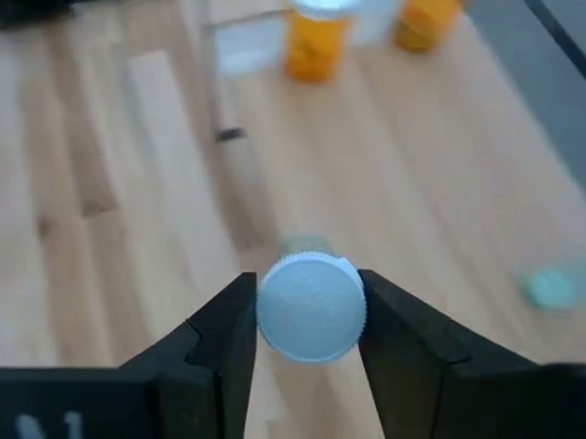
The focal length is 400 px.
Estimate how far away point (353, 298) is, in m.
0.092
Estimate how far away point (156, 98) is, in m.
0.442
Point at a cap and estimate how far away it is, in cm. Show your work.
Pixel: (311, 305)
Edge pixels: (311, 251), (311, 362)
Span in pixels = 362 - 251 = 111 px
True span: about 2.5 cm
Distance from the camera = focal length * true span / span in pixels = 400 * 2.5 / 111 = 9.0 cm
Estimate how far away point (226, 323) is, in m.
0.074
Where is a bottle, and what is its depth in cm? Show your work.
Pixel: (314, 48)
Edge pixels: (287, 37), (345, 42)
Span in pixels = sqrt((345 - 287)^2 + (42 - 37)^2) = 58 px
True span: about 3.6 cm
Distance from the camera = focal length * true span / span in pixels = 400 * 3.6 / 58 = 24.8 cm
